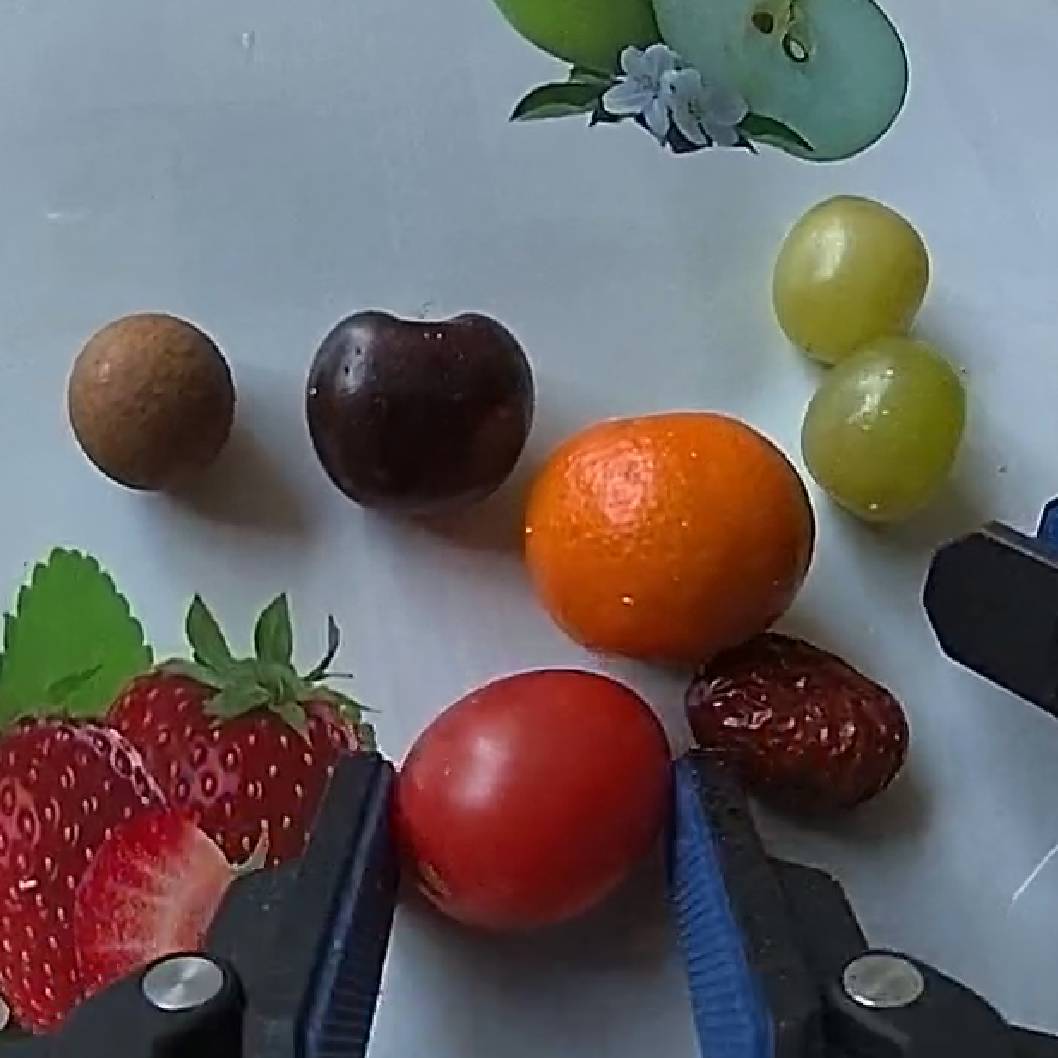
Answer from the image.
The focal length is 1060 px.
<question>Is the cherry tomato at (529, 798) narrower than 2.5 inches or not?
A: No B: Yes</question>
<answer>B</answer>
<question>Is the dark fruit at (414, 412) narrow enough for the robot's fingers, which open to 0.5 inches?
A: Yes B: No</question>
<answer>B</answer>
<question>With respect to the picture, does the cherry tomato at (529, 798) head down or up to reach the dark fruit at (414, 412)?
A: up B: down</question>
<answer>A</answer>
